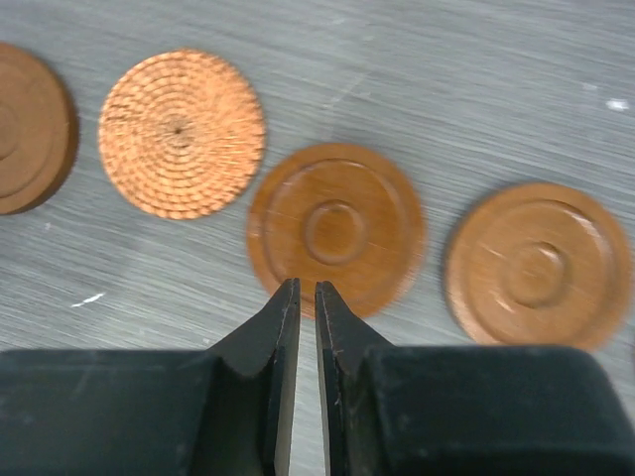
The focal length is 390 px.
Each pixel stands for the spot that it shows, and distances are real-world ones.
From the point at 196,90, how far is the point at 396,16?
13.3cm

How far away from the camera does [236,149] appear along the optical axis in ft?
0.79

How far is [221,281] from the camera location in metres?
0.25

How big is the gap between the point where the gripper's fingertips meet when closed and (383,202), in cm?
10.5

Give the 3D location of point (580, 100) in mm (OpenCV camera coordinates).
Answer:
(165, -87, 236)

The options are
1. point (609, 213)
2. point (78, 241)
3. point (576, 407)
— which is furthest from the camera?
point (78, 241)

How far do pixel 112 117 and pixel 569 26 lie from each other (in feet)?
0.95

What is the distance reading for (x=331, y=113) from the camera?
0.802 feet

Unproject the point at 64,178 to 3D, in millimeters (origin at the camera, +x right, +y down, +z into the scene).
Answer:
(-161, -41, 251)

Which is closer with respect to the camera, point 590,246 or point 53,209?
point 590,246

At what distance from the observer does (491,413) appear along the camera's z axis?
1.23 inches

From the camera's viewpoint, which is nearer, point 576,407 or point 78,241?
point 576,407

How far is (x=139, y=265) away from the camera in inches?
9.95

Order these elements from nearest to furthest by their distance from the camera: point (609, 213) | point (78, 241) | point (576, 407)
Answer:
point (576, 407), point (609, 213), point (78, 241)

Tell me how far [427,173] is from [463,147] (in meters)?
0.03

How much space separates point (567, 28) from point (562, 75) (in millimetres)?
29

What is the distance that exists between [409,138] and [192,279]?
0.16m

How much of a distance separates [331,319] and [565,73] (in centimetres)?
23.7

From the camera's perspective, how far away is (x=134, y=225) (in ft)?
0.83

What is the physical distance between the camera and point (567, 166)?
237mm

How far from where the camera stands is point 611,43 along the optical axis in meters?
0.23

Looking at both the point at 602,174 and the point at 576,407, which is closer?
the point at 576,407

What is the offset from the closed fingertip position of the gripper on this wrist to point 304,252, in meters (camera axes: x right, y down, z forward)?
(-0.003, -0.012, 0.089)

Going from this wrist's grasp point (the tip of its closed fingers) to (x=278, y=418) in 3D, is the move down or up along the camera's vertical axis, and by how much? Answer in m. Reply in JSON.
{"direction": "down", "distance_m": 0.018}

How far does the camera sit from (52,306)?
0.26 m

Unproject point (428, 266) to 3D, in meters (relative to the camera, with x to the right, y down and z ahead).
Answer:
(0.072, 0.015, 0.243)

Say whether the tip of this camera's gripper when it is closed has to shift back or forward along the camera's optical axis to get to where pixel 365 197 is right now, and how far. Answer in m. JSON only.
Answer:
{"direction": "forward", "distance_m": 0.086}
